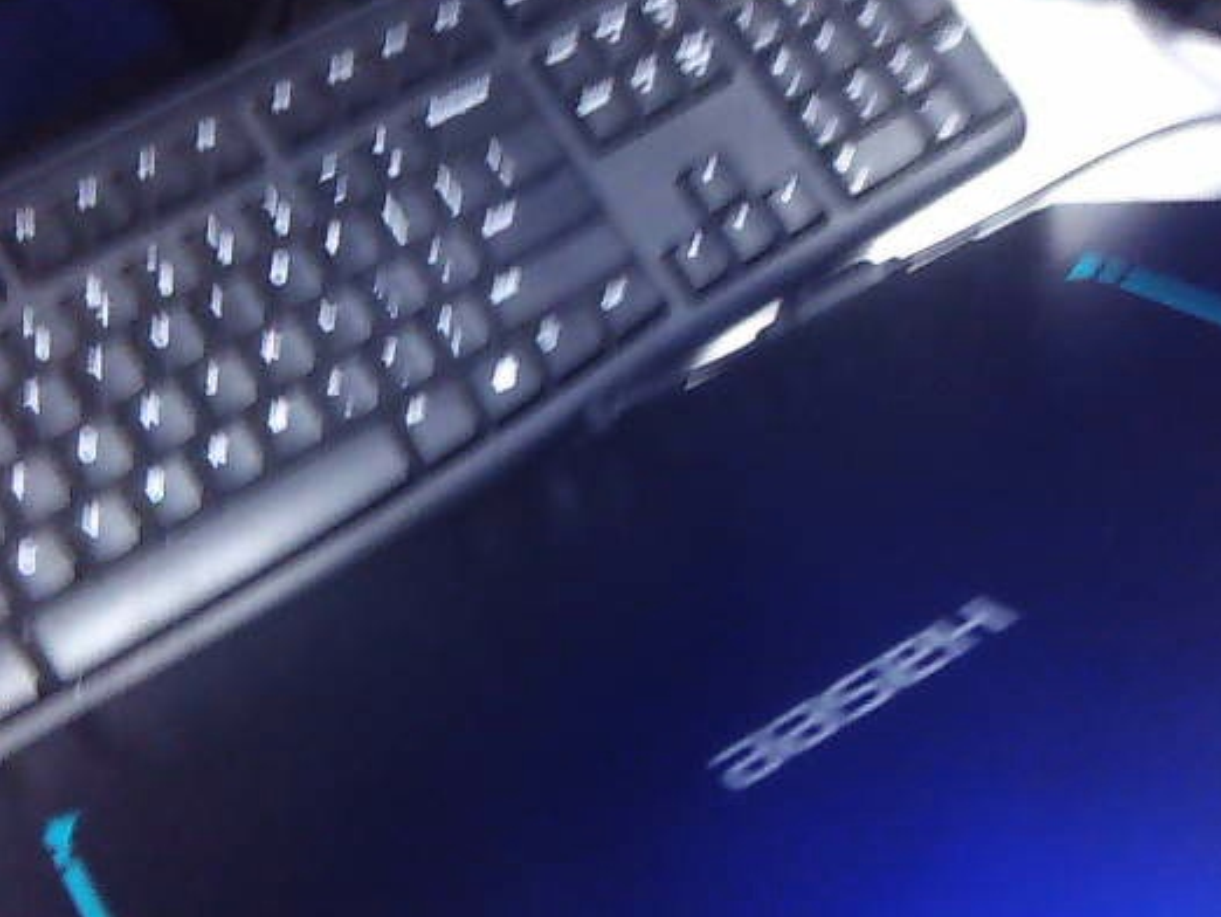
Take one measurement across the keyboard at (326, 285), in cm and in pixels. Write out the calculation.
Actual span ≈ 14.6 cm
Edge pixels: (206, 78), (451, 499)
Span in the image = √((451 - 206)² + (499 - 78)²) = 487 px
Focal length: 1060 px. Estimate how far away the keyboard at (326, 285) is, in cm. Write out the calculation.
Distance from the camera = focal length · actual span / span in the image = 1060 · 14.6 / 487 = 31.8 cm
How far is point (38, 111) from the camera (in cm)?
33.6
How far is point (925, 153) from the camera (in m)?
0.36
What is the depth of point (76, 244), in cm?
30.3
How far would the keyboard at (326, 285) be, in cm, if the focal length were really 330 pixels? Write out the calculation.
Distance from the camera = focal length · actual span / span in the image = 330 · 14.6 / 487 = 9.9 cm
